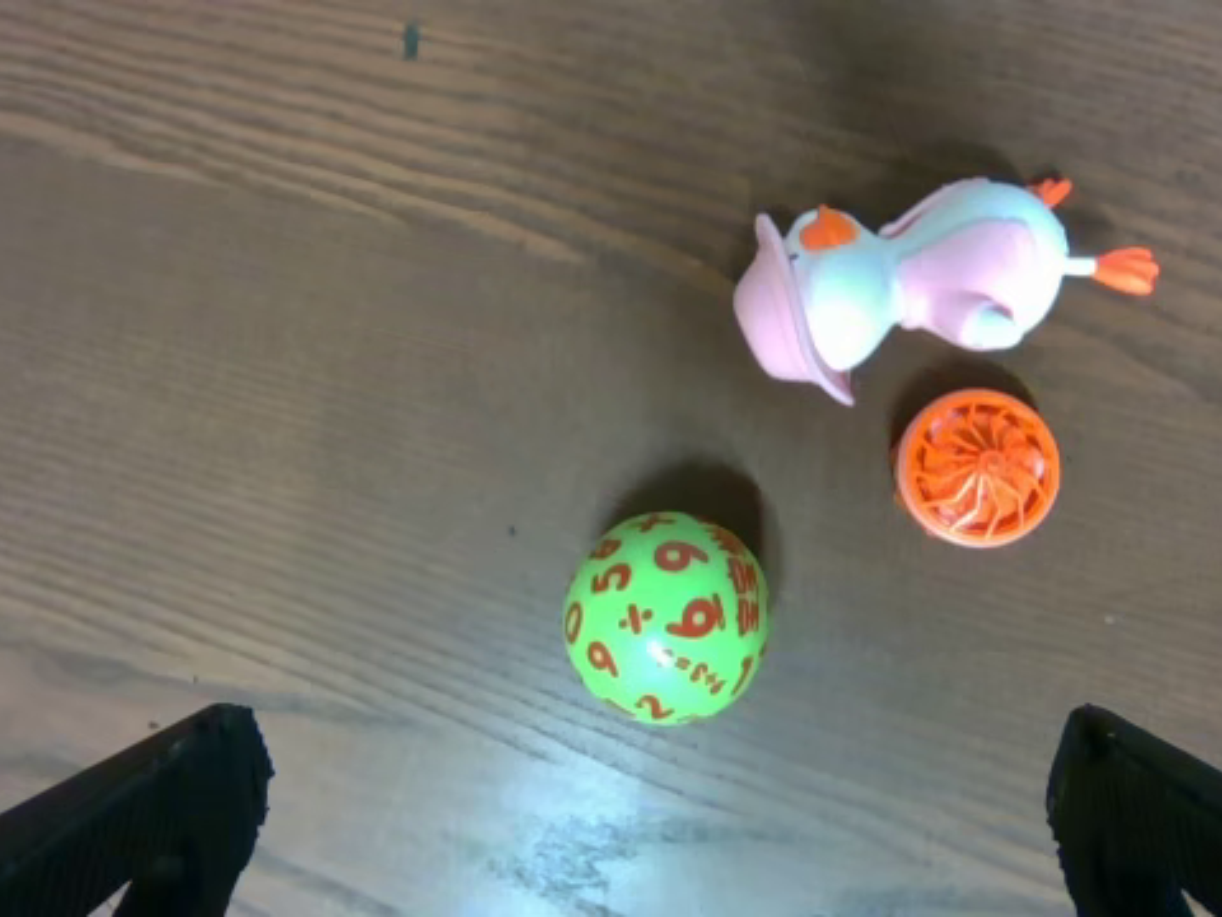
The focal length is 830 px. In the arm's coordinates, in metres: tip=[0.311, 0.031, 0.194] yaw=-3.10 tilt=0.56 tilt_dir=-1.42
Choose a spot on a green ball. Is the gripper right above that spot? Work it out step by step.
Green ball: at (668, 612)
Where the gripper would land: (670, 626)
Offset right in the picture: about -0.001 m
Offset up in the picture: about 0.004 m
Picture right, in the arm's axes = (cos(yaw), sin(yaw)) = (cos(-3.10), sin(-3.10)) = (-0.999, -0.042)
Picture up, in the arm's axes = (-sin(yaw), cos(yaw)) = (0.042, -0.999)
Move = offset right * picture right + offset up * picture up = -0.001 * (-0.999, -0.042) + 0.004 * (0.042, -0.999) = (0.001, -0.004) m
Target = tip + move = (0.311, 0.031) + (0.001, -0.004) = (0.312, 0.027) m
Distance to move = sqrt(0.001^2 + (-0.004)^2) = 0.004 m
Lined up (within 0.02 m)? 0.004 < 0.02, so yes
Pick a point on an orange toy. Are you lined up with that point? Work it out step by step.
Orange toy: at (978, 457)
Where the gripper would land: (670, 626)
Offset right in the picture: about 0.099 m
Offset up in the picture: about 0.052 m
Picture right, in the arm's axes = (cos(yaw), sin(yaw)) = (cos(-3.10), sin(-3.10)) = (-0.999, -0.042)
Picture up, in the arm's axes = (-sin(yaw), cos(yaw)) = (0.042, -0.999)
Move = offset right * picture right + offset up * picture up = 0.099 * (-0.999, -0.042) + 0.052 * (0.042, -0.999) = (-0.097, -0.056) m
Target = tip + move = (0.311, 0.031) + (-0.097, -0.056) = (0.214, -0.025) m
Distance to move = sqrt((-0.097)^2 + (-0.056)^2) = 0.112 m
Lined up (within 0.02 m)? 0.112 >= 0.02, so no
